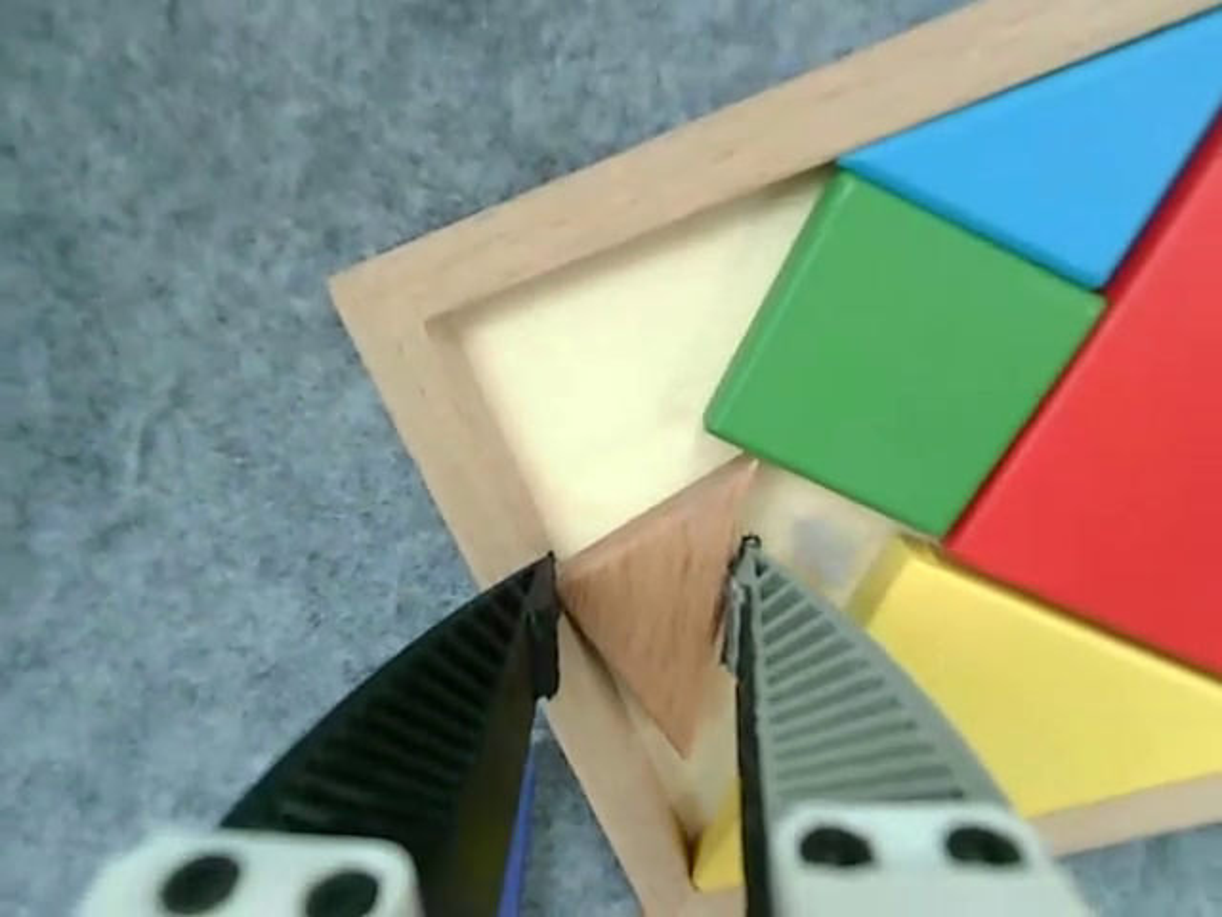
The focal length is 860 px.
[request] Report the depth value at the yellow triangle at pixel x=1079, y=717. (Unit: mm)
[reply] Somewhere near 127 millimetres.
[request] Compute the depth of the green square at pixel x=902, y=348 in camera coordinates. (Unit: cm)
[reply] 10.7 centimetres.
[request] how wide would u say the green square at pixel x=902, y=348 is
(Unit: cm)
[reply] About 3.7 centimetres, judging by the image.
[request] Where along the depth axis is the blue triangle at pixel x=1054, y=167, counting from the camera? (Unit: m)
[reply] Roughly 0.099 metres.
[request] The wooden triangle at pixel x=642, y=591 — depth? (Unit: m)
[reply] I'd estimate 0.122 metres.
